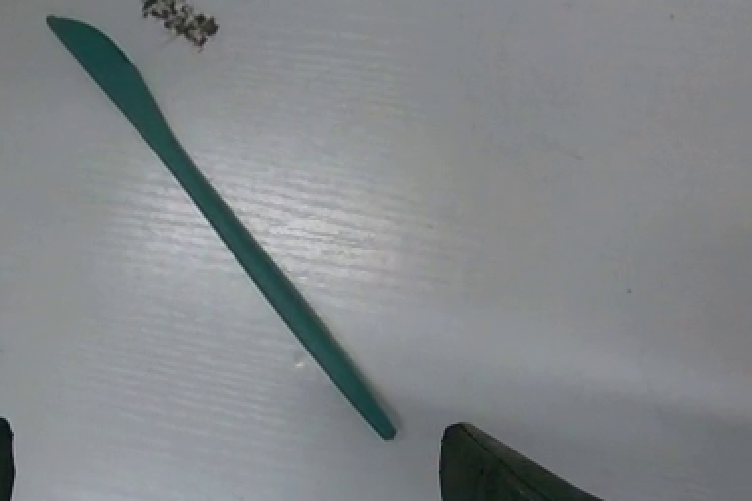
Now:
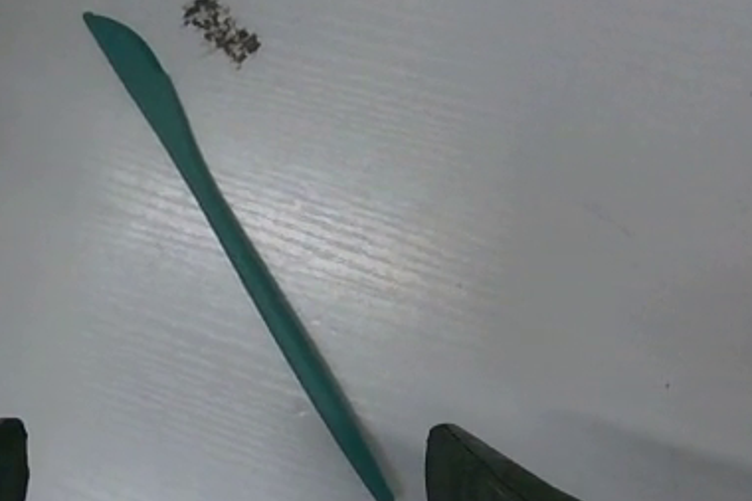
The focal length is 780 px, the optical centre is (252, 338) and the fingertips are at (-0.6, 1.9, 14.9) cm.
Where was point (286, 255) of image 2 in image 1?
[267, 219]
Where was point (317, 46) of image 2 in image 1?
[271, 21]
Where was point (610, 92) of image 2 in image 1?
[547, 30]
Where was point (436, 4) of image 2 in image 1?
out of view
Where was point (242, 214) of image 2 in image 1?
[221, 187]
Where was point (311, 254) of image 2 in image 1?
[290, 215]
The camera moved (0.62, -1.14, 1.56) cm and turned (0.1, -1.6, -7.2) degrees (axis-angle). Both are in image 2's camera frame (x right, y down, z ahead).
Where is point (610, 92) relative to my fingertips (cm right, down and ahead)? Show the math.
In image 1: (547, 30)
Lens distortion: small
Without the rotation = (547, 30) rotated by (-0.1, 1.6, 7.2) degrees = (609, 69)
Parallax in y = 69 − 92 = -23 px
Pixels from centre = 69 − 338 = -269 px
Depth = (focal length × move down − pixels from centre × move ahead) ÷ parallax = (780 × (-1.14) − (-269) × 1.56) ÷ (-23) = (-889.2 − (-419.64)) ÷ (-23) = -469.56 ÷ (-23) = 20.4 cm
Right of the camera ≈ 9.5 cm
Down from the camera ≈ -6.5 cm
Offset = (right, down, depth) − fingertips = (9.5, -6.5, 20.4) − (-0.6, 1.9, 14.9) = (10.1, -8.4, 5.5) cm
Would the fingertips close on that exact spot? no
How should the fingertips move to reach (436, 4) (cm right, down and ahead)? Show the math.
In image 1: out of view, so can't triangulate
Estimated depth ≈ 22.3 cm
Right of the camera = (x − centre x) × depth ÷ focal length = (436 − 252) × 22.3 ÷ 780 = 5.3 cm
Down from the camera = (y − centre y) × depth ÷ focal length = (4 − 338) × 22.3 ÷ 780 = -9.5 cm
Offset = (right, down, depth) − fingertips = (5.3, -9.5, 22.3) − (-0.6, 1.9, 14.9) = (5.9, -11.4, 7.4) cm
Would the fingertips close on that exact spot? no
